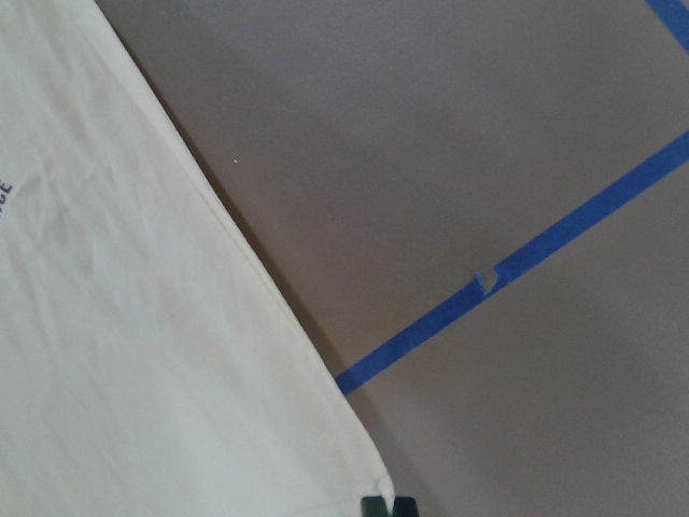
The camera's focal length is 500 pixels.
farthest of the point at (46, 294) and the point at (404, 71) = The point at (46, 294)
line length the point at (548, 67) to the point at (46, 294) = 28 cm
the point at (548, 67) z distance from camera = 21 cm
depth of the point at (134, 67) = 26 cm
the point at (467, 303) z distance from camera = 23 cm
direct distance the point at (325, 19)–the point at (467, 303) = 15 cm
